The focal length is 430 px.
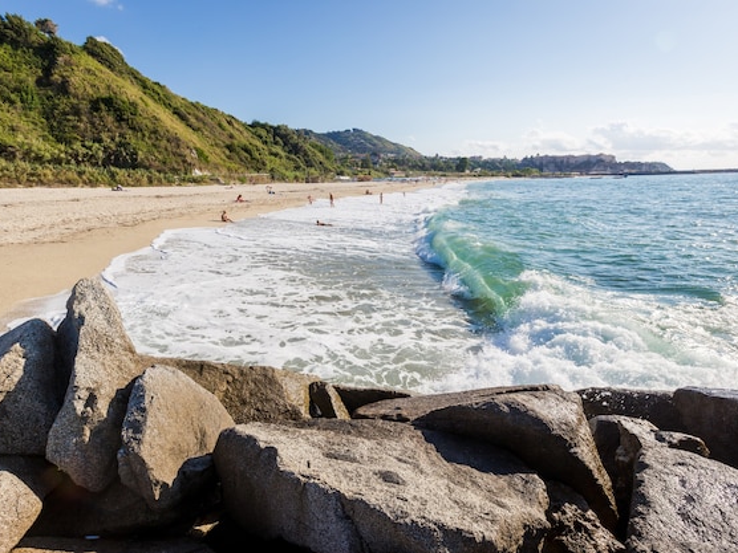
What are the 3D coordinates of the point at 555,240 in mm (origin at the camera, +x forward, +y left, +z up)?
(19277, -8232, 1581)

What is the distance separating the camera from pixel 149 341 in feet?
21.5

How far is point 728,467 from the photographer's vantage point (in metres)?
2.74

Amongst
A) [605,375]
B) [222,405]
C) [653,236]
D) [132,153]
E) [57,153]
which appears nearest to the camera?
[222,405]

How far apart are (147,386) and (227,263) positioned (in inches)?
390

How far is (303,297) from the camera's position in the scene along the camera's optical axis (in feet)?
30.4

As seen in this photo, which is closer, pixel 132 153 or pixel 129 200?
pixel 129 200

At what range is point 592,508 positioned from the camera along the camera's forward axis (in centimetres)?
275

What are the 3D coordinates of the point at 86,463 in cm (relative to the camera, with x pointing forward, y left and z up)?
(251, 165, -109)

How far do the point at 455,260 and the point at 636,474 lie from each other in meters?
10.9

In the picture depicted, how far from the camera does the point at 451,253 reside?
47.4 feet

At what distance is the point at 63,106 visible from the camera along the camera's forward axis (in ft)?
145

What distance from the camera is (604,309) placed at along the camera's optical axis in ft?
29.2

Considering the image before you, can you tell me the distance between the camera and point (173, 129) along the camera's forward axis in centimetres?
5125

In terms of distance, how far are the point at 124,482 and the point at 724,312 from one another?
1105 cm

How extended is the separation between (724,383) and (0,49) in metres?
66.4

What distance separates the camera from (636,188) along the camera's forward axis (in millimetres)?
75714

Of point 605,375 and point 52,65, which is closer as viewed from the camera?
point 605,375

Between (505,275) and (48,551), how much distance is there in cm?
1134

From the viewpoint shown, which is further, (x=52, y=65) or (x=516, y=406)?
(x=52, y=65)

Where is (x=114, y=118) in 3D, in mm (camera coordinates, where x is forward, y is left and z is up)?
(46412, 27396, 17011)

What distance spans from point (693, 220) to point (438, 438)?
1176 inches

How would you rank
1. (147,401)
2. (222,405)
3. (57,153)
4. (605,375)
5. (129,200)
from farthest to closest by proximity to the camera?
(57,153) → (129,200) → (605,375) → (222,405) → (147,401)
